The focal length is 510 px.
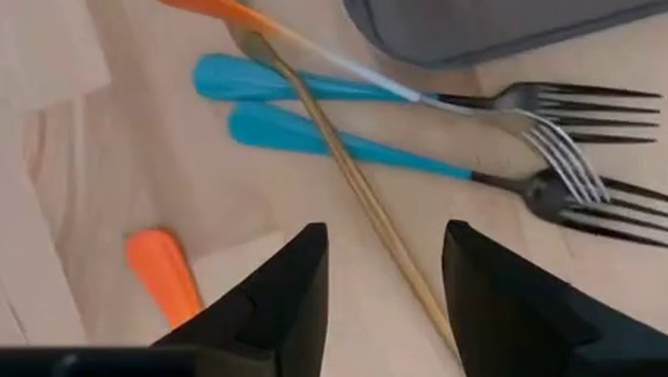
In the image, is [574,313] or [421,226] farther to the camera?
[421,226]

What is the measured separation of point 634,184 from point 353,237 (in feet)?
0.370

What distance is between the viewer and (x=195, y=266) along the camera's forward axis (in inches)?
8.35

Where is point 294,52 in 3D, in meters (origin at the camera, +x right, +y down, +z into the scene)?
(-0.016, -0.054, 0.201)

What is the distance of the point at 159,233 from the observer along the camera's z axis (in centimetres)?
21.0

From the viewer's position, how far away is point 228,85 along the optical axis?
20.2 cm

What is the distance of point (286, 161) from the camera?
0.206m

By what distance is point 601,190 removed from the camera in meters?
0.199

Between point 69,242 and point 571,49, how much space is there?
217 millimetres

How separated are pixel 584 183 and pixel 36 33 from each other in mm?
228

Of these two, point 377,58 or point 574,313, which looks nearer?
point 574,313

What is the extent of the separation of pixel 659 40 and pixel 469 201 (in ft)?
0.319

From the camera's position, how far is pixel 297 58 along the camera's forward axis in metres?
0.201

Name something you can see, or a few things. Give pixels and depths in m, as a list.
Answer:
- orange-handled fork (314,54): 0.201 m

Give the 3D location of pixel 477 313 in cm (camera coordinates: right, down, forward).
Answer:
(2.4, 2.1, 8.8)

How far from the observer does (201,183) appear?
208mm

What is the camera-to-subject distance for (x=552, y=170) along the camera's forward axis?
19.9 cm
